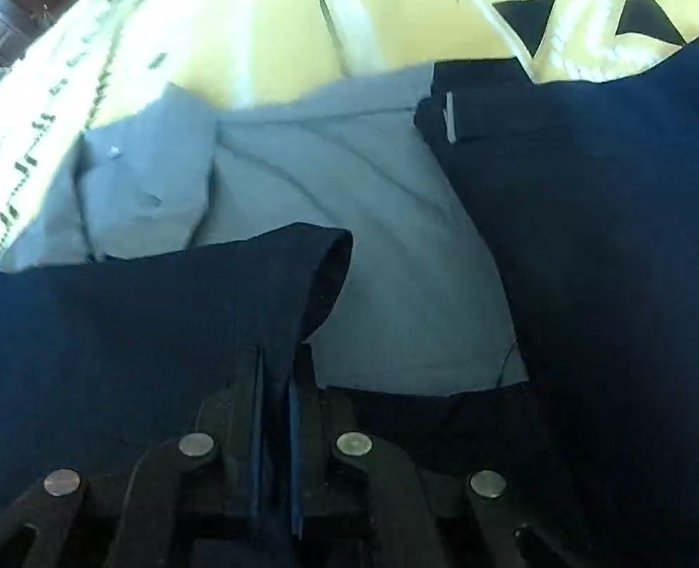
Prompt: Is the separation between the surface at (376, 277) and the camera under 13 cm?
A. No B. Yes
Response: A

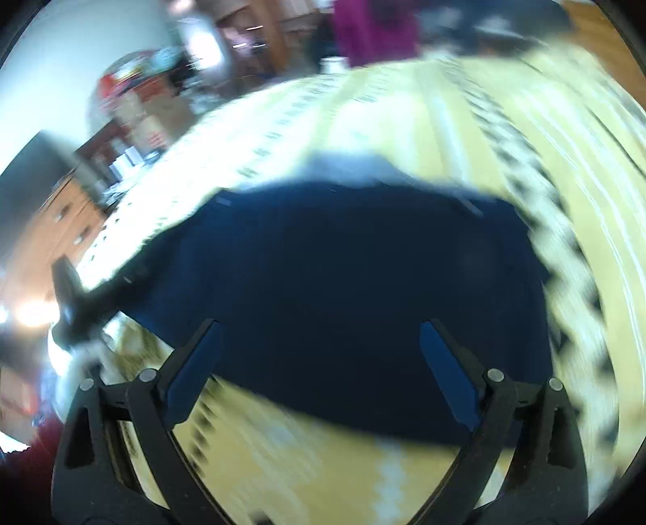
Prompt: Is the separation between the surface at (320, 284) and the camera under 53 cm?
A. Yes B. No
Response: A

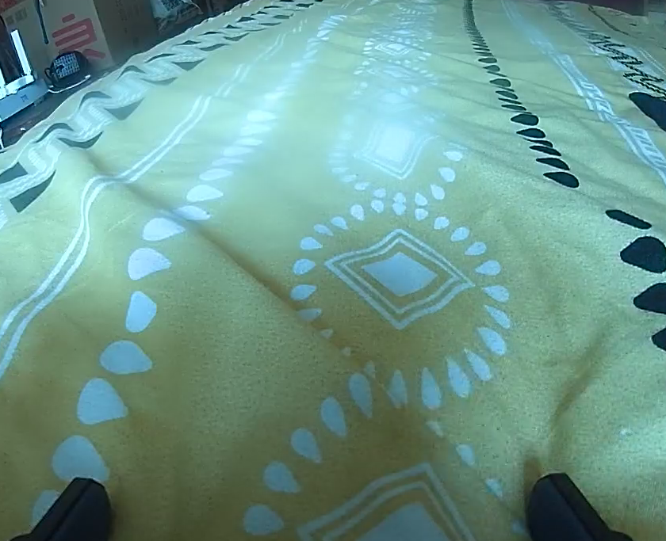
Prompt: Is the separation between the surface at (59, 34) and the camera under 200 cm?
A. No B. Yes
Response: B

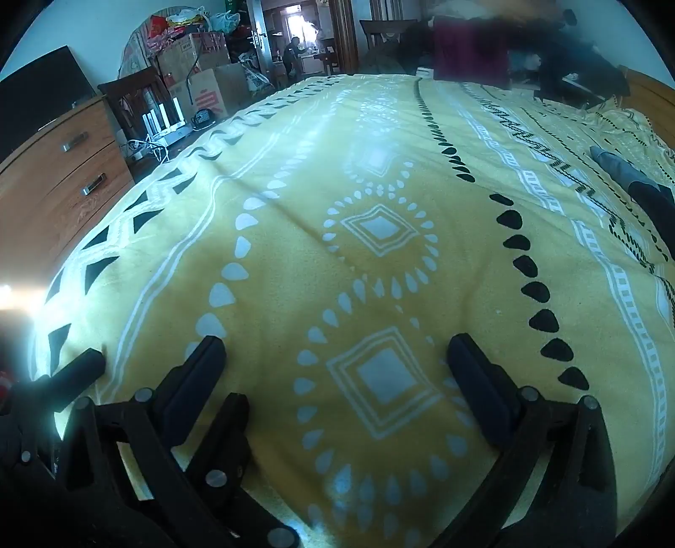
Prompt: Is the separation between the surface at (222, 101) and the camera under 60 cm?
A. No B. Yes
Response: A

